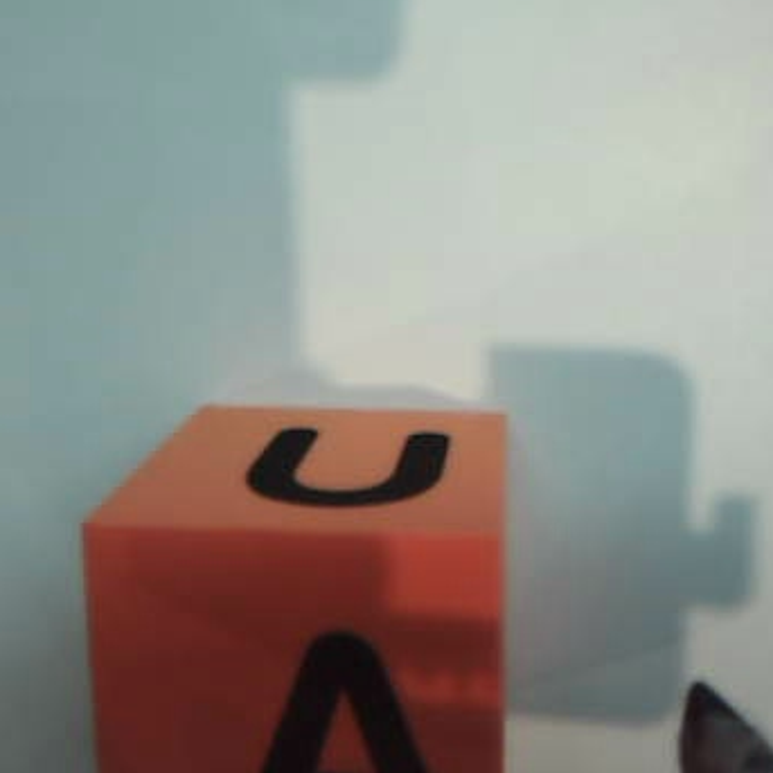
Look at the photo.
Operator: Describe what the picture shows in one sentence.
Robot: An orange-red block with black letters on it stands in front of a blurry pale background with blue-grey shapes, and a dark pointed tip pokes in at the lower right.
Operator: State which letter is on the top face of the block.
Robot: The letter U
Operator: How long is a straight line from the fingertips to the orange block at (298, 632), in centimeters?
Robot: Roughly 2.9 cm.
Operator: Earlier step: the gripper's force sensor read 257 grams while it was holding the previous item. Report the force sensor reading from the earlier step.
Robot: 257 grams
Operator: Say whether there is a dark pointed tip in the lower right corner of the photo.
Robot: Yes, there is one in the lower right corner.
